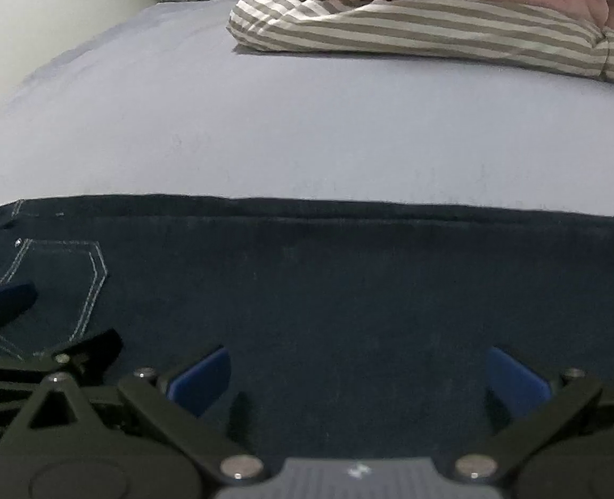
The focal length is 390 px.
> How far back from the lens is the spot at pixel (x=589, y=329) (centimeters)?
about 15.0 cm
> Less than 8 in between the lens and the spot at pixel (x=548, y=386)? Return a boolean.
true
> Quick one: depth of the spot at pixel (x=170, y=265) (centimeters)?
about 22.2 cm
